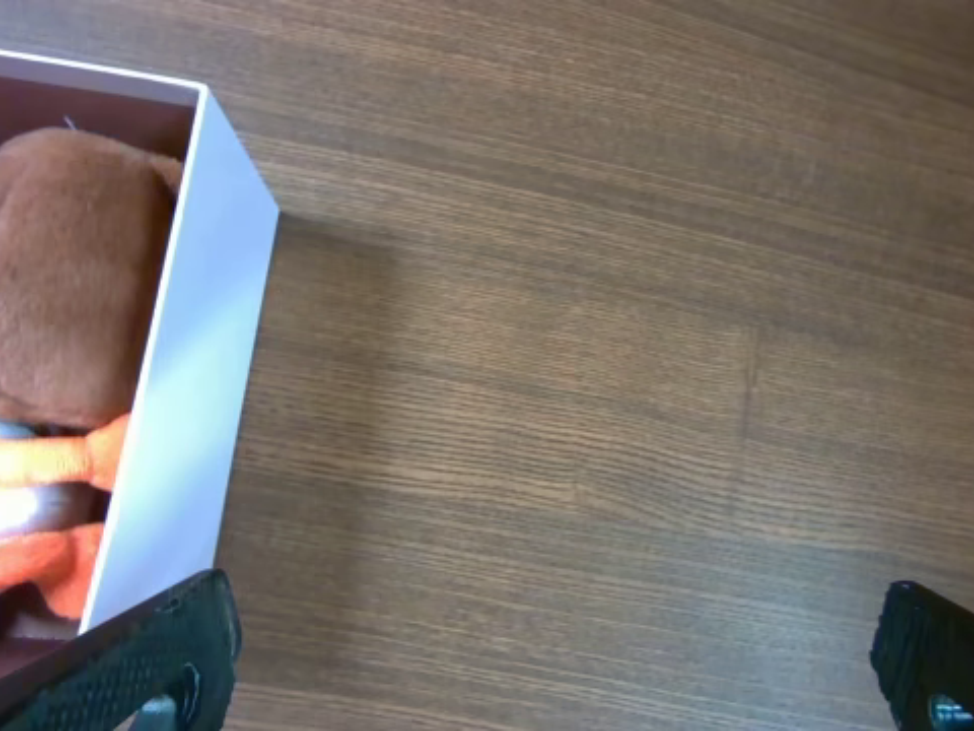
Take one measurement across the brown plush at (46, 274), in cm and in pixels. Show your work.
True span ≈ 9.6 cm
Edges: (15, 422), (77, 132)
Span in the image = √((77 - 15)² + (422 - 132)²) = 297 px
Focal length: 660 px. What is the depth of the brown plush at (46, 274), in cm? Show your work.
Depth = focal length · true span / span in the image = 660 · 9.6 / 297 = 21.3 cm
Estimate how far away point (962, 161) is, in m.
0.374
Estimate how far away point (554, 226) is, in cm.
32.2
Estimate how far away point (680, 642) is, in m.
0.286
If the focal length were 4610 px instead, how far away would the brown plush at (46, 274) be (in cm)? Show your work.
Depth = focal length · true span / span in the image = 4610 · 9.6 / 297 = 149.0 cm
